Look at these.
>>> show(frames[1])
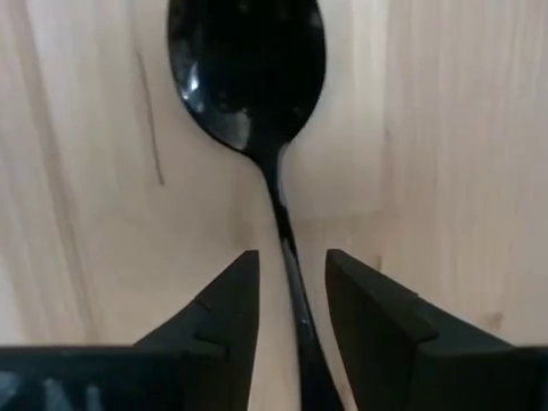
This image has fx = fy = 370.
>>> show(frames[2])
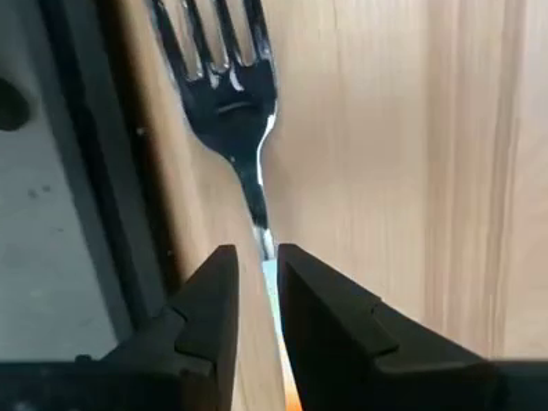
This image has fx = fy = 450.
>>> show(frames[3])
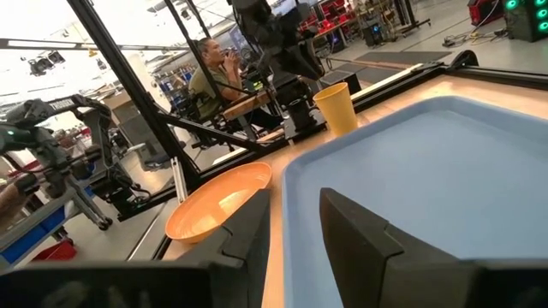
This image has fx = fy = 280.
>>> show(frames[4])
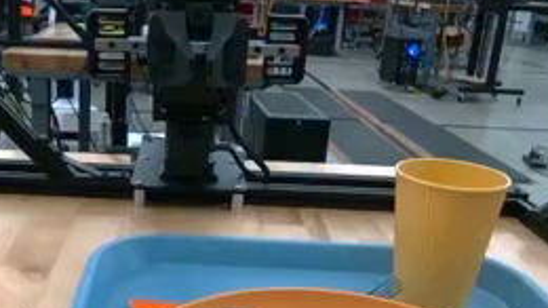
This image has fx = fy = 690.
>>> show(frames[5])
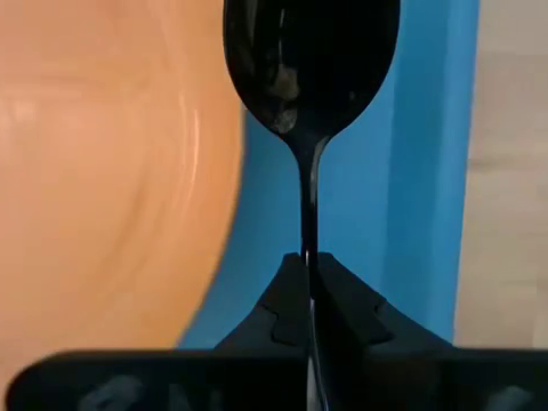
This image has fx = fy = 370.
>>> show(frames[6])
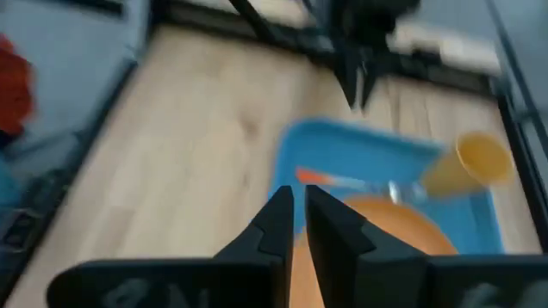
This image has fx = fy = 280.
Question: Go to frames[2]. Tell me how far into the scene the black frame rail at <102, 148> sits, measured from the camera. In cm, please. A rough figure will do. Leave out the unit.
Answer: 12

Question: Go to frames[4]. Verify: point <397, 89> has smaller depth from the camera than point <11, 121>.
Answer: No

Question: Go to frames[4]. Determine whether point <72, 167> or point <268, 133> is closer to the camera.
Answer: point <72, 167>

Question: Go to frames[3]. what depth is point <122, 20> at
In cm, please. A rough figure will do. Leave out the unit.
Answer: 437

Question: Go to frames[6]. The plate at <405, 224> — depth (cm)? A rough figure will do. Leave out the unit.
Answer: 42

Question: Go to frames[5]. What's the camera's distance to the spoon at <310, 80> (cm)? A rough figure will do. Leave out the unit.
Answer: 9

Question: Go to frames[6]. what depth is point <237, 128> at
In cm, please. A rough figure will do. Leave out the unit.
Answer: 47

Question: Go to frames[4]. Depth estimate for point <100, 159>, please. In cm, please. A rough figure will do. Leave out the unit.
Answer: 83

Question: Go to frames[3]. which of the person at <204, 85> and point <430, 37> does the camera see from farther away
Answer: point <430, 37>

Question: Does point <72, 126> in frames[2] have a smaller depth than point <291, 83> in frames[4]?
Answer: Yes

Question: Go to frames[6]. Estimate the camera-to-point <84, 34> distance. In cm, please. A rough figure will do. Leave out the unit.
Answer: 51

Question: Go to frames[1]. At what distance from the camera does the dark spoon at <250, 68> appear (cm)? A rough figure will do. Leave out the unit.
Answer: 10

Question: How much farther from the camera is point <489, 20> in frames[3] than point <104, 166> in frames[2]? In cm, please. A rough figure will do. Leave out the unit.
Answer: 357

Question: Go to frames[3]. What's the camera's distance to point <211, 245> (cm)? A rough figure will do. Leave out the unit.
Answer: 6

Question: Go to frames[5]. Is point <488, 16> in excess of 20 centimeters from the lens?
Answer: No

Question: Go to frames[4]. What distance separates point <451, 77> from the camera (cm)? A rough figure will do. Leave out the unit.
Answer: 558

